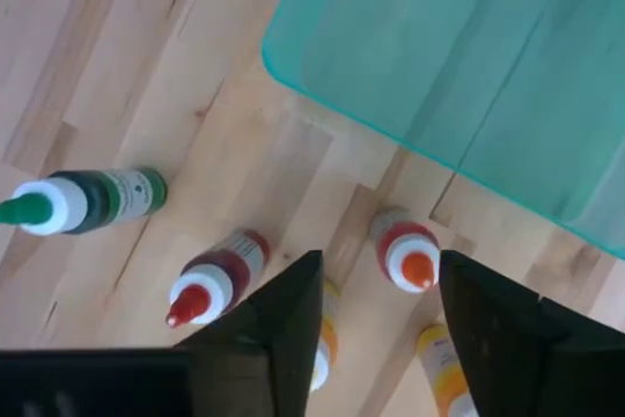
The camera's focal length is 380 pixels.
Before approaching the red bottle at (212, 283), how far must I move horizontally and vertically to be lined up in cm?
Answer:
About 8.0 centimeters left and 4.4 centimeters down.
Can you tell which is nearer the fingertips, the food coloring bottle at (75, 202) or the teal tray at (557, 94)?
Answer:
The food coloring bottle is closer.
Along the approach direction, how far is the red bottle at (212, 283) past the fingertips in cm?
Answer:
Close to 6.4 centimeters.
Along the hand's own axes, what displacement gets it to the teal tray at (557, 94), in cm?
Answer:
The fingertips will meet the teal tray at (557, 94) after a gripper-frame move of 13.6 centimeters right, 3.7 centimeters up and 18.4 centimeters forward.
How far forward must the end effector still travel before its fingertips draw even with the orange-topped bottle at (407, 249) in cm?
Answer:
The orange-topped bottle at (407, 249) is 6.7 centimeters ahead.
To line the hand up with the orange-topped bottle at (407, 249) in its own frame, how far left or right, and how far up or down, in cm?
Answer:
The gripper should go 1.6 centimeters right and 2.7 centimeters down.
